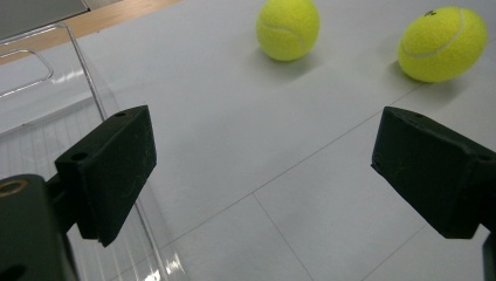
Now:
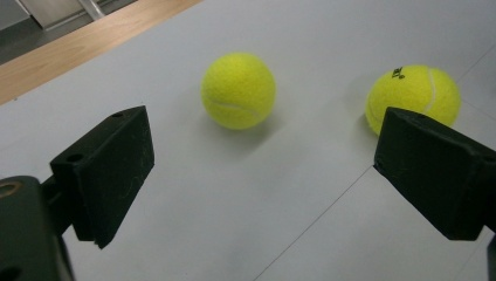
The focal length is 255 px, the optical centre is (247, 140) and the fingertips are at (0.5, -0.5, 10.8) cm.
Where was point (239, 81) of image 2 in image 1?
[292, 8]
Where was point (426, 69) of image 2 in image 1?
[457, 7]
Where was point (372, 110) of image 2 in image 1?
[404, 46]
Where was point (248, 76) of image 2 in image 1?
[300, 5]
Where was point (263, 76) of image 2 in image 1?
[312, 8]
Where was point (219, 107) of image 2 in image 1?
[272, 30]
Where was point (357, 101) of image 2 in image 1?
[394, 42]
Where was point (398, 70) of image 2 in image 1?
[431, 11]
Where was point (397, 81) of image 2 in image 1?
[429, 16]
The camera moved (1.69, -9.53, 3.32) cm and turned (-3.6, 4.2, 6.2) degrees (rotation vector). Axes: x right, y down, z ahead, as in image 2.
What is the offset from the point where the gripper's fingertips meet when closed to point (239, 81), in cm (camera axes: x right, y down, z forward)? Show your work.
In image 1: (292, 8)
Lens distortion: small
With the camera's turn undone = (292, 8) rotated by (3.6, -4.2, -6.2) degrees = (259, -15)
Disparity in y = -15 - 81 = -96 px
Pixels from centre = -15 - 140 = -155 px
Depth = (focal length · move down - pixels from centre · move ahead) / disparity = (255 · (-9.53) - (-155) · 3.32) / (-96) = (-2430.15 - (-514.6)) / (-96) = -1915.55 / (-96) = 20.0 cm
Right of the camera = (x - centre x) · depth / focal length = (239 - 247) · 20.0 / 255 = -0.6 cm
Down from the camera = (y - centre y) · depth / focal length = (81 - 140) · 20.0 / 255 = -4.6 cm
Offset = (right, down, depth) - fingertips = (-0.6, -4.6, 20.0) - (0.5, -0.5, 10.8) = (-1.1, -4.1, 9.2) cm
Is that point where the fingertips would close? no
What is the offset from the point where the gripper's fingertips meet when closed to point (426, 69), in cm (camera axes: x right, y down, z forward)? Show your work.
In image 1: (457, 7)
Lens distortion: small
With the camera's turn undone = (457, 7) rotated by (3.6, -4.2, -6.2) degrees = (419, -27)
Disparity in y = -27 - 69 = -96 px
Pixels from centre = -27 - 140 = -167 px
Depth = (focal length · move down - pixels from centre · move ahead) / disparity = (255 · (-9.53) - (-167) · 3.32) / (-96) = (-2430.15 - (-554.44)) / (-96) = -1875.71 / (-96) = 19.5 cm
Right of the camera = (x - centre x) · depth / focal length = (426 - 247) · 19.5 / 255 = 13.7 cm
Down from the camera = (y - centre y) · depth / focal length = (69 - 140) · 19.5 / 255 = -5.4 cm
Offset = (right, down, depth) - fingertips = (13.7, -5.4, 19.5) - (0.5, -0.5, 10.8) = (13.2, -4.9, 8.7) cm
Is that point where the fingertips would close? no
